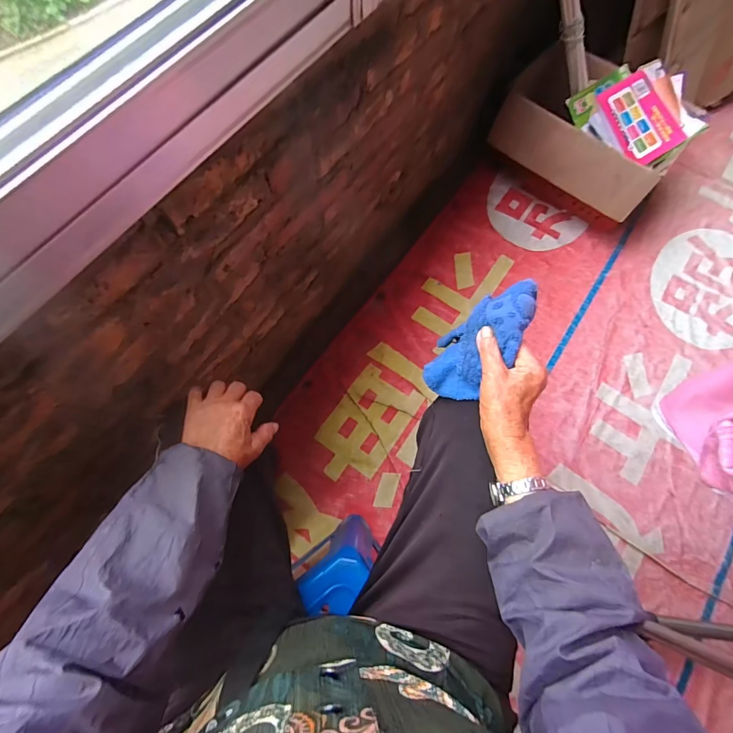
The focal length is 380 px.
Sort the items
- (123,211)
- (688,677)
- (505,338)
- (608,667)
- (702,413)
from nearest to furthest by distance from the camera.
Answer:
(608,667), (123,211), (505,338), (702,413), (688,677)

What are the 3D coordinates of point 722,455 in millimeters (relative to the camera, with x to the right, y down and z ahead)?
(365, 91, 392)

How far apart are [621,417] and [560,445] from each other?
17.4cm

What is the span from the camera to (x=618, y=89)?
39.63 inches

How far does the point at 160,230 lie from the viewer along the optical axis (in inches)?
16.52

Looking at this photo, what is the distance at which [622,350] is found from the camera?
1.002 metres

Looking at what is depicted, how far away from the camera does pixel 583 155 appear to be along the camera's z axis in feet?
3.189

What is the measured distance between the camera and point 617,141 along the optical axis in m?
0.999

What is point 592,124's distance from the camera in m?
0.982

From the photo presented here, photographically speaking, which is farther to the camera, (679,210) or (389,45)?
(679,210)

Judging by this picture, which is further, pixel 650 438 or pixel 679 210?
pixel 679 210

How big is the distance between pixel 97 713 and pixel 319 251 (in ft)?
2.298

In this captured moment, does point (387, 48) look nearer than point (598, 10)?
Yes

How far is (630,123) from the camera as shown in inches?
39.63

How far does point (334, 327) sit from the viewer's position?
997 millimetres

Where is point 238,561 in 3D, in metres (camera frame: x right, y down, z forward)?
(-0.150, 0.228, 0.449)

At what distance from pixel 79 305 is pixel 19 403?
4.69 inches

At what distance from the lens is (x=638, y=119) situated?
1.006 meters

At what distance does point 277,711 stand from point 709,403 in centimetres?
57.3

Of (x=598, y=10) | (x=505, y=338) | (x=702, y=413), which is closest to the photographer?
(x=505, y=338)

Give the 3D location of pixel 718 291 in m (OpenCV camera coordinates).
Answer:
(0.989, -0.211, 1.074)

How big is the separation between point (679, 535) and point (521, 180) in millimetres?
1001

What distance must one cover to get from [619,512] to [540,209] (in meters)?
0.858
